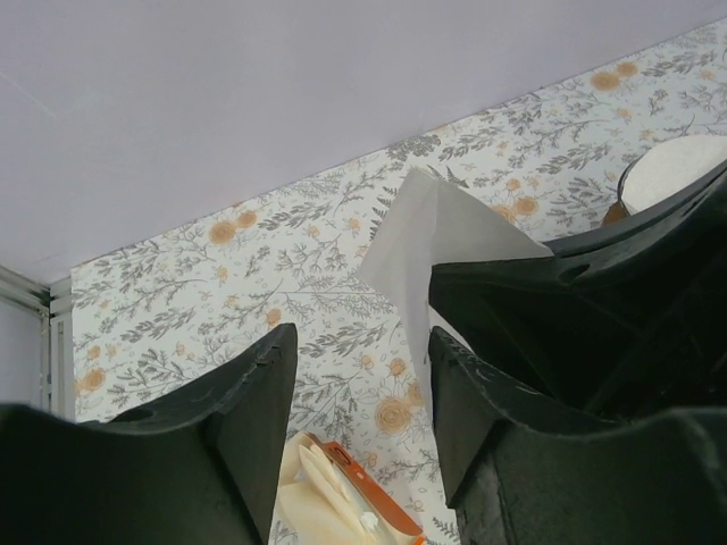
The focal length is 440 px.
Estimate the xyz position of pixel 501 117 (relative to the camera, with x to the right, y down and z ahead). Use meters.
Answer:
(0.204, -0.238, 0.659)

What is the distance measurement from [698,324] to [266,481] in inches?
3.99

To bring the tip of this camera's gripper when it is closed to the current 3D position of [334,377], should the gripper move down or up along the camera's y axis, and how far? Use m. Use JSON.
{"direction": "down", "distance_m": 0.101}

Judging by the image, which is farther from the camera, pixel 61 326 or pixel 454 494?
pixel 61 326

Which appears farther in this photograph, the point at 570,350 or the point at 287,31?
the point at 287,31

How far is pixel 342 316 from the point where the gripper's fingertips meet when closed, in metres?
0.412

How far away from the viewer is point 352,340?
21.38 inches

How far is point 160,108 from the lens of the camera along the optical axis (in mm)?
487

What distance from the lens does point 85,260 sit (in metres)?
0.656

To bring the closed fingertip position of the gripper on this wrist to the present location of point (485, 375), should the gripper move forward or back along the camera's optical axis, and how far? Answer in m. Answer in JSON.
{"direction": "back", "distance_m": 0.052}

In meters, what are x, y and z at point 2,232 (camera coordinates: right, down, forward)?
(-0.461, -0.057, 0.557)

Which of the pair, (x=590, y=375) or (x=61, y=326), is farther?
(x=61, y=326)

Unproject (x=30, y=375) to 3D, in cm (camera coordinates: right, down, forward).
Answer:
(-46.9, 13.8, 61.3)

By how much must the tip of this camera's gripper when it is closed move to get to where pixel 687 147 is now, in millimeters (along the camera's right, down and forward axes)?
(274, -129, 220)

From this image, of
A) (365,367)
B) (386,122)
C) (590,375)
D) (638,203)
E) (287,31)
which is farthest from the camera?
(386,122)

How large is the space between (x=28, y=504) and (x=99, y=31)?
1.605 ft

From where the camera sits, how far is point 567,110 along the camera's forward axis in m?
0.646

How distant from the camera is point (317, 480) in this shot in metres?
0.387

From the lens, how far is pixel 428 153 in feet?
2.131

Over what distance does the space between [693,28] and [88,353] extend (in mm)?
1006

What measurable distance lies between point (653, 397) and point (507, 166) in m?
0.560

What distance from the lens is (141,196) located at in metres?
0.588

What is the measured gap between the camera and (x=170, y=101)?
48.4 centimetres

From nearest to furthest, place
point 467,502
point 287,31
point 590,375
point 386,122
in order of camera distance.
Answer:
point 467,502
point 590,375
point 287,31
point 386,122

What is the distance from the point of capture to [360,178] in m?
0.649

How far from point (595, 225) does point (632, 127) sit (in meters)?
0.175

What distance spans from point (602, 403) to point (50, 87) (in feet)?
1.745
